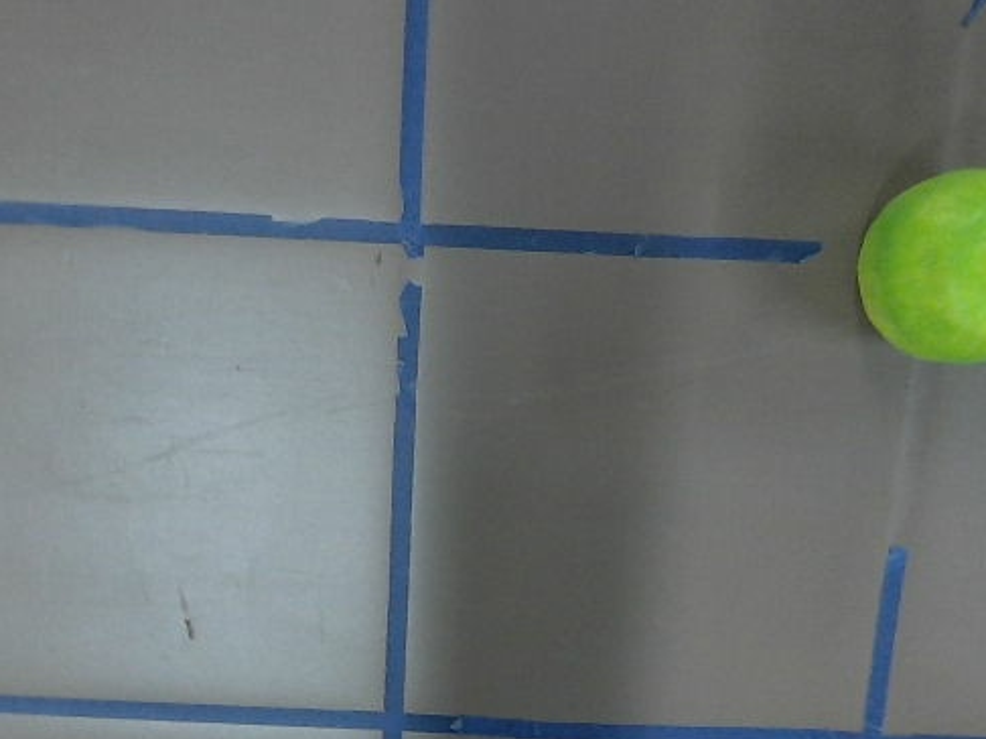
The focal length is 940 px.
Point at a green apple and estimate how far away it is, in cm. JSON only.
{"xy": [966, 254], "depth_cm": 36.6}
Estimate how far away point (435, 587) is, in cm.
46.0
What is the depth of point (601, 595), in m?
0.459
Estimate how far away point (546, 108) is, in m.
0.413
